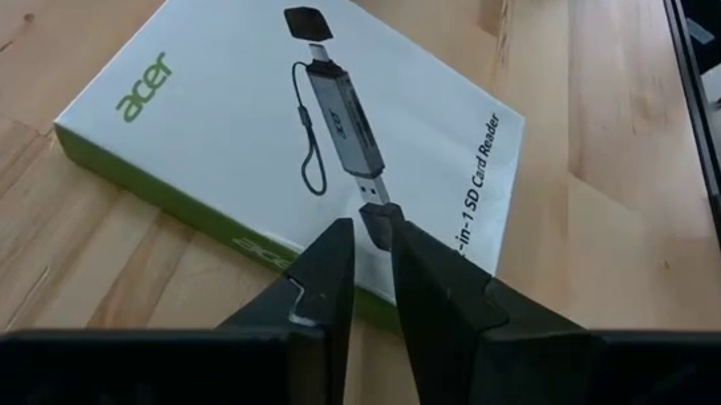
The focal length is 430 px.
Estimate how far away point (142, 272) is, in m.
0.092
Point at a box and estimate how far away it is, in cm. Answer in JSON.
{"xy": [183, 126], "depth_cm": 9.6}
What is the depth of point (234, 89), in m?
0.104
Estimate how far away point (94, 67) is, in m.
0.106
